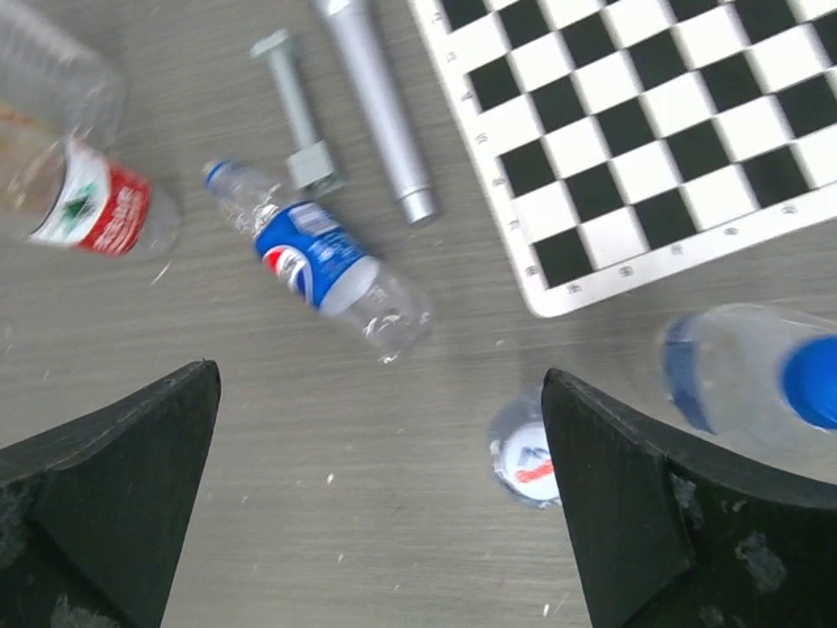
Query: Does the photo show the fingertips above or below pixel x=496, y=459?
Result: The fingertips appear above pixel x=496, y=459 in the photo.
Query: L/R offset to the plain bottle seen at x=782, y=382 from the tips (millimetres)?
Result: From here, 135 millimetres to the right.
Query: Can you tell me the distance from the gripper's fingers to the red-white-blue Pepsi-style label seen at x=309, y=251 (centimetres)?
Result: About 27.8 centimetres.
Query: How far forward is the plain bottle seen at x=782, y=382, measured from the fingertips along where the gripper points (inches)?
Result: Around 0.8 inches forward.
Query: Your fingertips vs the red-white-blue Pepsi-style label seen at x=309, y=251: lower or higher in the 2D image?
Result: The fingertips are lower in the 2D image.
